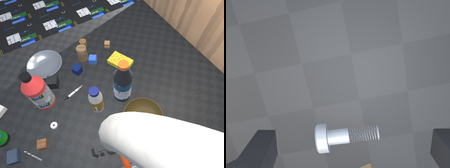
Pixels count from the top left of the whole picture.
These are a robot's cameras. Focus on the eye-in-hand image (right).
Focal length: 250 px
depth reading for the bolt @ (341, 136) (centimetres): 12.8
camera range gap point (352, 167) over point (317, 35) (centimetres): 2.7
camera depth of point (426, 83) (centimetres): 13.0
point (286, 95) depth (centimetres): 13.2
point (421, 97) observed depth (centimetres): 13.3
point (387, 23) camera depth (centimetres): 12.0
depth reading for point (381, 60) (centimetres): 12.6
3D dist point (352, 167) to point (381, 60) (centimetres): 6.6
